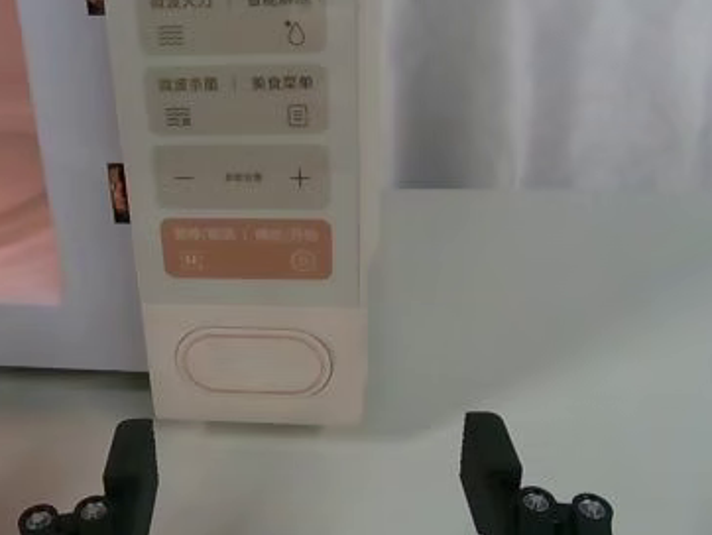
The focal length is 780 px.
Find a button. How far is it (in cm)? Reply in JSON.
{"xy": [284, 362], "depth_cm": 28.4}
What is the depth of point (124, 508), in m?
0.153
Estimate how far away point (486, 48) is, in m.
0.586
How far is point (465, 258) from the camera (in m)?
0.439
